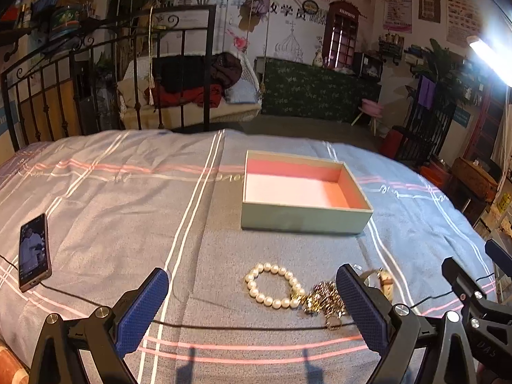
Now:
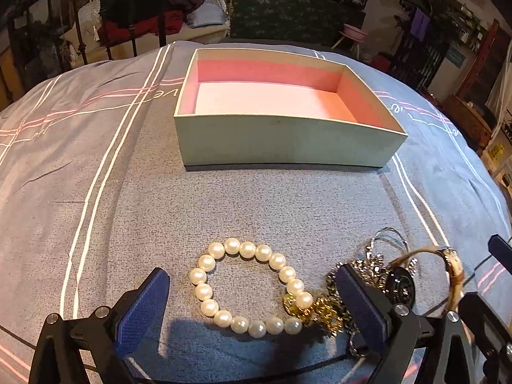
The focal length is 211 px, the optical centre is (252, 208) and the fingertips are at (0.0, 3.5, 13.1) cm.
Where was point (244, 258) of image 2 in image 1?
[272, 273]
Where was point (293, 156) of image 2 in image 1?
[303, 227]
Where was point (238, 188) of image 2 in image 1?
[271, 241]
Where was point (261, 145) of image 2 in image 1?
[285, 220]
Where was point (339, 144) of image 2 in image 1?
[330, 221]
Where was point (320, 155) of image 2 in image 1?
[319, 227]
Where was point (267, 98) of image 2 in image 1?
[291, 189]
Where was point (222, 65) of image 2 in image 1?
[263, 163]
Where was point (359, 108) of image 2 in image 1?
[349, 196]
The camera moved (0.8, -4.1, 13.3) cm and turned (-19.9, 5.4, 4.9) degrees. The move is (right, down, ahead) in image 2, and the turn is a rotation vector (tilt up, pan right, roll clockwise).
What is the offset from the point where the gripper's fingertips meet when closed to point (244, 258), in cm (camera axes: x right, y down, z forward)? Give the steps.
Match in image 1: (272, 273)
Lens distortion: small
With the camera's turn undone = (272, 273) rotated by (19.9, -5.4, -4.9) degrees = (254, 197)
Parallax in y = 197 - 258 = -61 px
Pixels from centre = 197 - 208 = -11 px
Depth = (focal length · move down - pixels from centre · move ahead) / parallax = (211 · (-4.1) - (-11) · 13.3) / (-61) = (-865.1 - (-146.3)) / (-61) = -718.8 / (-61) = 11.8 cm
Right of the camera = (x - centre x) · depth / focal length = (244 - 252) · 11.8 / 211 = -0.4 cm
Down from the camera = (y - centre y) · depth / focal length = (258 - 208) · 11.8 / 211 = 2.8 cm
Offset = (right, down, depth) - fingertips = (-0.4, 2.8, 11.8) - (0.0, 3.5, 13.1) = (-0.4, -0.7, -1.3) cm
Between the fingers? yes
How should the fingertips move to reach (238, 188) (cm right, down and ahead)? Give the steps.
Match in image 1: (271, 241)
Lens distortion: too large to triangulate
Estimated depth ≈ 15.3 cm
Right of the camera = (x - centre x) · depth / focal length = (238 - 252) · 15.3 / 211 = -1.0 cm
Down from the camera = (y - centre y) · depth / focal length = (188 - 208) · 15.3 / 211 = -1.5 cm
Offset = (right, down, depth) - fingertips = (-1.0, -1.5, 15.3) - (0.0, 3.5, 13.1) = (-1.0, -5.0, 2.2) cm
Between the fingers? no
